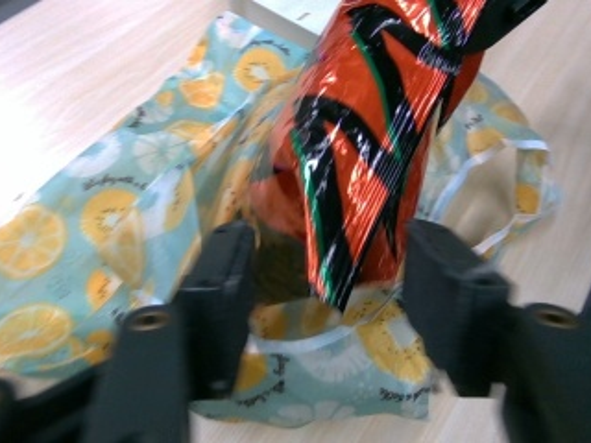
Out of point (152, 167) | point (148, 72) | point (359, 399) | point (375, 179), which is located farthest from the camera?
point (148, 72)

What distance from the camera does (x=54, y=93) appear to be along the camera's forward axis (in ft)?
1.210

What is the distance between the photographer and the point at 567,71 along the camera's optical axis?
39.6cm

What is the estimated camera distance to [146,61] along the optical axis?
0.392 metres

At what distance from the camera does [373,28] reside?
0.143m

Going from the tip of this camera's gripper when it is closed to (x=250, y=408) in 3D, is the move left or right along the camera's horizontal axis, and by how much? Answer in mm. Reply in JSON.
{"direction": "left", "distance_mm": 36}

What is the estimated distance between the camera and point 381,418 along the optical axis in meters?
0.244

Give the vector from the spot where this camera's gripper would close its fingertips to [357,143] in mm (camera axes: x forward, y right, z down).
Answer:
(19, 10, -34)

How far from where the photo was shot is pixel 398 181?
0.445ft

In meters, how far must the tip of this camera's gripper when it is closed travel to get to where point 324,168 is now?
0.029

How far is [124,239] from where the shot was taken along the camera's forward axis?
259 millimetres

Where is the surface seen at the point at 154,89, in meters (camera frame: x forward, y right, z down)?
(0.372, -0.131, -0.123)

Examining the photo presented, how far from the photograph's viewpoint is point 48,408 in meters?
0.064

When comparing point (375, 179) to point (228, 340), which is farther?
point (375, 179)

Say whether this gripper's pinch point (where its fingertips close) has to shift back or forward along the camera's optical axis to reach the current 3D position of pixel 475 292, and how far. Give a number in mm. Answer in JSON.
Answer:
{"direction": "back", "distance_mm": 43}

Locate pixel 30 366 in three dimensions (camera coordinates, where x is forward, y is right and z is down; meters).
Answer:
(0.237, -0.158, 0.086)

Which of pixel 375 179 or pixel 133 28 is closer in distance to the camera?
pixel 375 179

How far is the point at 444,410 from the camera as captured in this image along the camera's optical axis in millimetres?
245

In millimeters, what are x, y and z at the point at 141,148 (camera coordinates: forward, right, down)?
(296, -114, -54)

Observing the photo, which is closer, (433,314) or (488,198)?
(433,314)

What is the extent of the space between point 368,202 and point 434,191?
8.30 inches

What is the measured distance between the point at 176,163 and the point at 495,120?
0.280 metres

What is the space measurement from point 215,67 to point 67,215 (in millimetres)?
189

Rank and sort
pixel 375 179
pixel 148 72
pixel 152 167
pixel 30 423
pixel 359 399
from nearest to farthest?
1. pixel 30 423
2. pixel 375 179
3. pixel 359 399
4. pixel 152 167
5. pixel 148 72

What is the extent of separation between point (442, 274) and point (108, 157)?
276 millimetres

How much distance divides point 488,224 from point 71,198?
308 mm

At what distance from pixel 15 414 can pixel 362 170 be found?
4.21 inches
